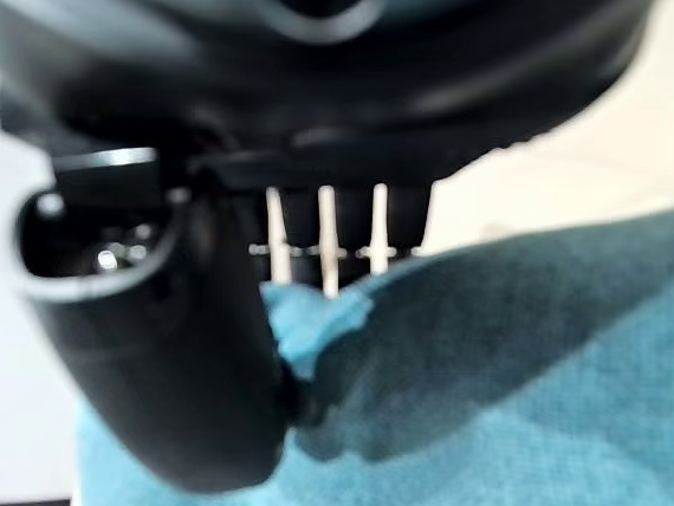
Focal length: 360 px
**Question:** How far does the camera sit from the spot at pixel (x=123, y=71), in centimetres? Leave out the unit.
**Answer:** 4.8

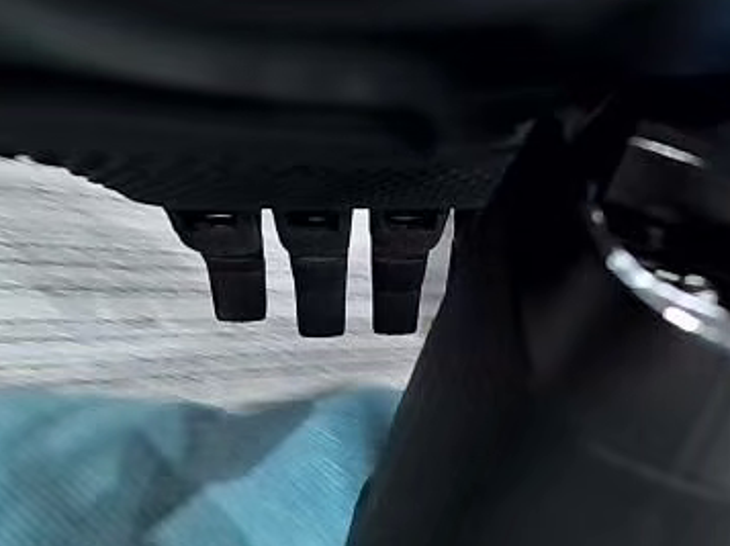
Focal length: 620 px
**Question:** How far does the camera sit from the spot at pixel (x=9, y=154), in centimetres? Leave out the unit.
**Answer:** 7.6

